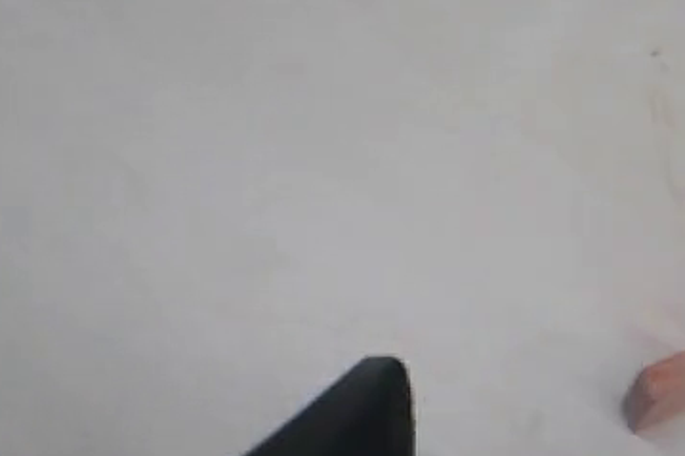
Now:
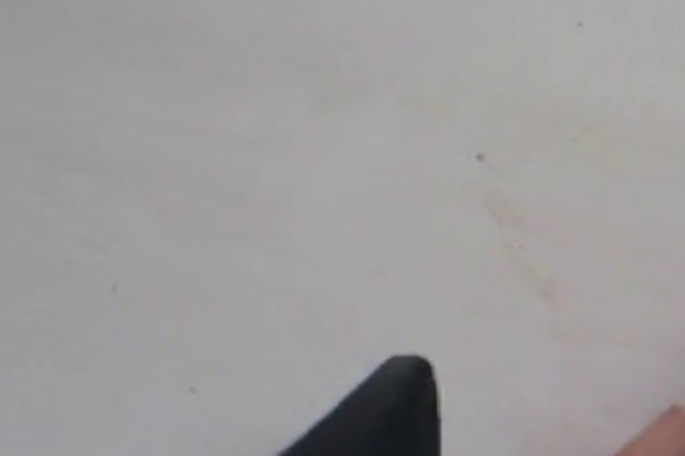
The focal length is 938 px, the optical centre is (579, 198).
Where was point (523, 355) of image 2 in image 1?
[640, 242]
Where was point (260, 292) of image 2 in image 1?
[434, 127]
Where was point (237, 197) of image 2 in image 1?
[430, 34]
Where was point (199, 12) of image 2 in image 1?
out of view
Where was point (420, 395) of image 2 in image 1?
on the gripper
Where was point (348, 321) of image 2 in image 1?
[501, 172]
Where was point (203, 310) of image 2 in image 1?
[386, 130]
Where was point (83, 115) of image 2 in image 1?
out of view
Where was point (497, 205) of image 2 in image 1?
[650, 98]
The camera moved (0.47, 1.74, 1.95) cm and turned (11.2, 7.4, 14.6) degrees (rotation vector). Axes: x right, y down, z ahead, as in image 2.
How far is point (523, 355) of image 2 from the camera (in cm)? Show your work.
In image 1: (640, 242)
Lens distortion: small
Without the rotation = (640, 242) rotated by (-11.2, -7.4, -14.6) degrees = (553, 426)
Shift in y = 426 − 355 = 71 px
Pixels from centre = 426 − 198 = 228 px
Depth = (focal length × move down − pixels from centre × move ahead) / shift = (938 × 1.74 − 228 × 1.95) / 71 = (1632.12 − 444.6) / 71 = 1187.52 / 71 = 16.7 cm
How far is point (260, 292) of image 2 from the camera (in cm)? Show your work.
In image 1: (434, 127)
Lens distortion: small
Without the rotation = (434, 127) rotated by (-11.2, -7.4, -14.6) degrees = (316, 366)
Shift in y = 366 − 292 = 74 px
Pixels from centre = 366 − 198 = 168 px
Depth = (focal length × move down − pixels from centre × move ahead) / shift = (938 × 1.74 − 168 × 1.95) / 74 = (1632.12 − 327.6) / 74 = 1304.52 / 74 = 17.6 cm
